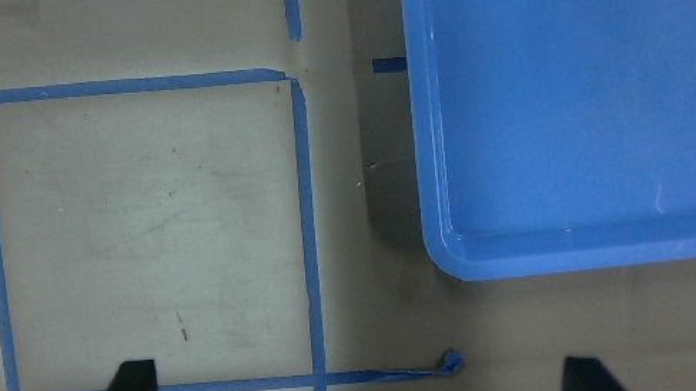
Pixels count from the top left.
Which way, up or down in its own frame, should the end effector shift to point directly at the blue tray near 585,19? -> Up.
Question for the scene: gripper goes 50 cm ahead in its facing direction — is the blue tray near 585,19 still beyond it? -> No.
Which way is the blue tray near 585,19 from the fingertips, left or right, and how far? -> Right by 0.186 m.
